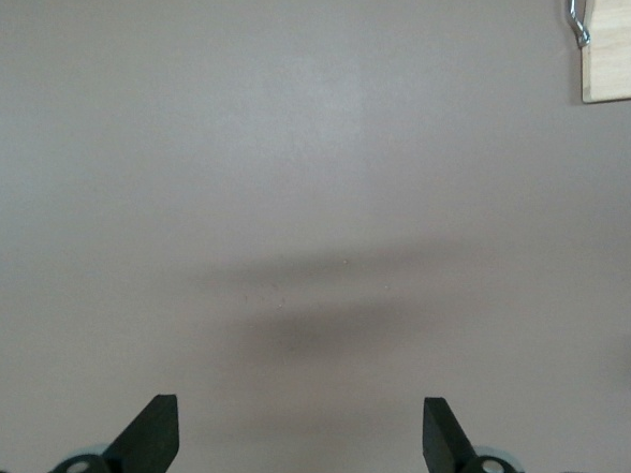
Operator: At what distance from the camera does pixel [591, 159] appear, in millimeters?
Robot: 476 millimeters
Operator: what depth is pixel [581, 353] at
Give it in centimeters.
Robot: 50.7 centimeters
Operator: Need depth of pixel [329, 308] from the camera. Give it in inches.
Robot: 19.9 inches
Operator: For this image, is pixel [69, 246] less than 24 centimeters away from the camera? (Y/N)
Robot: N
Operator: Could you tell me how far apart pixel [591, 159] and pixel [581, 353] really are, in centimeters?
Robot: 24.1 centimeters
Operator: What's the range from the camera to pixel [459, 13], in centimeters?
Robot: 45.9 centimeters
